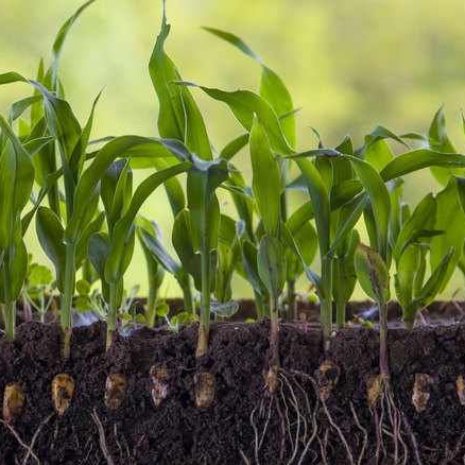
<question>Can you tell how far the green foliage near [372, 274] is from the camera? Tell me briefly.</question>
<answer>Depth: 350 mm.</answer>
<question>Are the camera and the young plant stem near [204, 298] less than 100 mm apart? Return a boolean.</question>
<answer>False</answer>
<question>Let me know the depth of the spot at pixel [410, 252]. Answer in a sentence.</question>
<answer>The spot at pixel [410, 252] sits about 373 mm away.</answer>
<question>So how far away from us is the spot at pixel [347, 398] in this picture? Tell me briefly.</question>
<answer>346 mm from the camera.</answer>
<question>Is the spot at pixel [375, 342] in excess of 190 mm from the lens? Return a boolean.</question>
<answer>True</answer>
